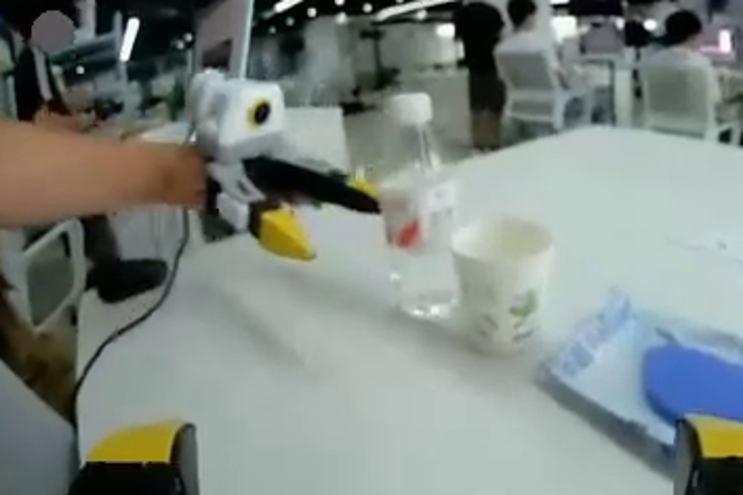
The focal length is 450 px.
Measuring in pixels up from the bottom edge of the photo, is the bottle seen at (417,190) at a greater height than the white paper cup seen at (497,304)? Yes.
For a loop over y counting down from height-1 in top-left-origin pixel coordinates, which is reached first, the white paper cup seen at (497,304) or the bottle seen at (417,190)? The white paper cup.
